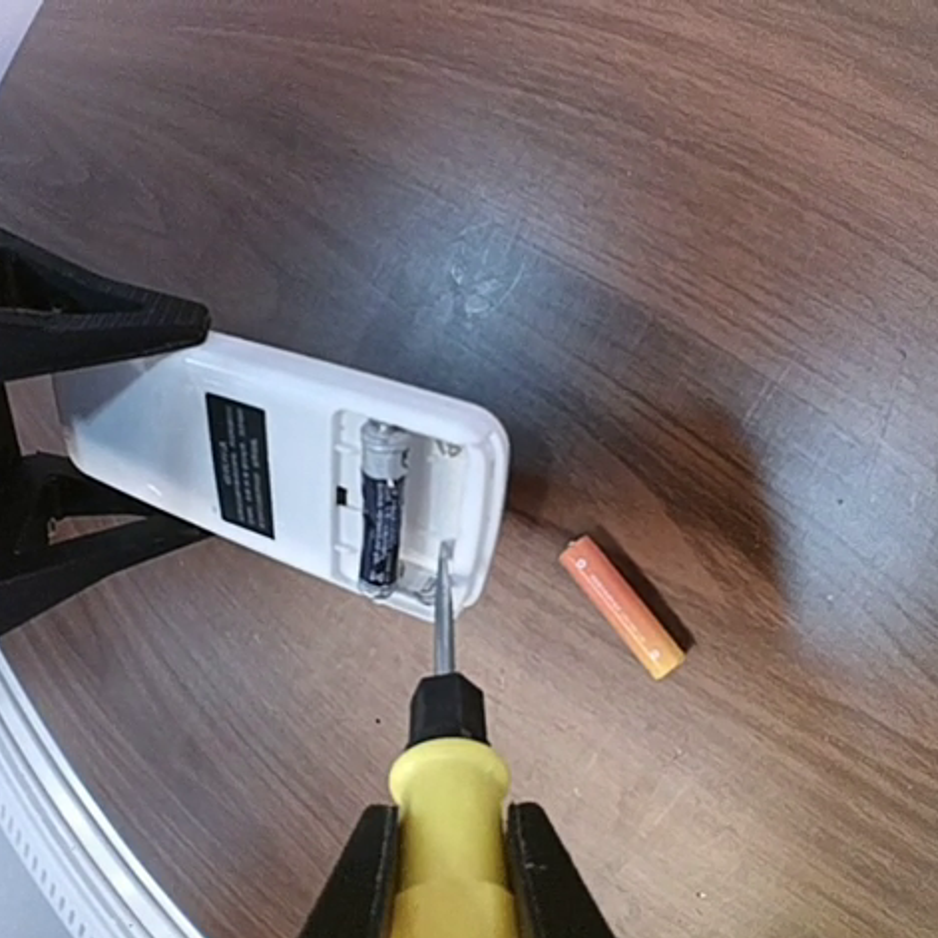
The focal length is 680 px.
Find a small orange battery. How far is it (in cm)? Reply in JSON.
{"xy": [642, 632], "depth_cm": 16.6}
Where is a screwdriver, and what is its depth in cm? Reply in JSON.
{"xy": [453, 907], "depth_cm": 6.5}
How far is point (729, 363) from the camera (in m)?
0.166
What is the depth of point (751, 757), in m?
0.158
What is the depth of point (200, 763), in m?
0.253
